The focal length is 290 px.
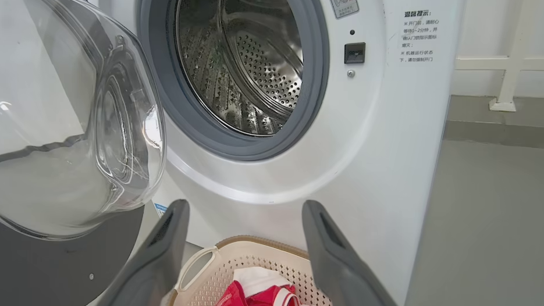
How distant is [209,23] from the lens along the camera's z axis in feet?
2.561

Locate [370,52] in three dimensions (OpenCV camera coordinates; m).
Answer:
(0.105, -0.107, 0.339)

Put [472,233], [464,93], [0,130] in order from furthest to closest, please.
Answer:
1. [464,93]
2. [472,233]
3. [0,130]

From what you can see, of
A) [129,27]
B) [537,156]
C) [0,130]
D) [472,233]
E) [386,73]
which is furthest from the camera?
[537,156]

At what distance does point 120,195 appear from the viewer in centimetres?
31.5

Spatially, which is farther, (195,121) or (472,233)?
(472,233)

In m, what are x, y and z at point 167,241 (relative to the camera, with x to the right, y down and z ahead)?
(-0.031, 0.026, 0.080)

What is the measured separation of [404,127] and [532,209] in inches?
26.40

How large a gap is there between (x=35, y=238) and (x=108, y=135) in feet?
0.444

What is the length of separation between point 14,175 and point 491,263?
0.820 meters

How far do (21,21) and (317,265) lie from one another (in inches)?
13.22

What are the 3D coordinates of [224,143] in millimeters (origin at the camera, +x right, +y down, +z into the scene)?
(-88, -17, 530)

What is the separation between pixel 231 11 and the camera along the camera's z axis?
0.794 metres

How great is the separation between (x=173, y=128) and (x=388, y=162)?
15.20 inches

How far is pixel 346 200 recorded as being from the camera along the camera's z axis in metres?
0.423

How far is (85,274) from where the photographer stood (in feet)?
1.030

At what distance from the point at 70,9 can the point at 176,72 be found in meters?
0.268

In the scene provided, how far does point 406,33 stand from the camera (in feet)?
0.990

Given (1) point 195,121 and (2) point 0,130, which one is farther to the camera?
(1) point 195,121

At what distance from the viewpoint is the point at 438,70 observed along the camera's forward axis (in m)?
0.304

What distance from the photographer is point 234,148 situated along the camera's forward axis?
507 mm

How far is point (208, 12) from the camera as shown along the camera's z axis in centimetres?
76.1

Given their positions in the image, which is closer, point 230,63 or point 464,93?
point 230,63
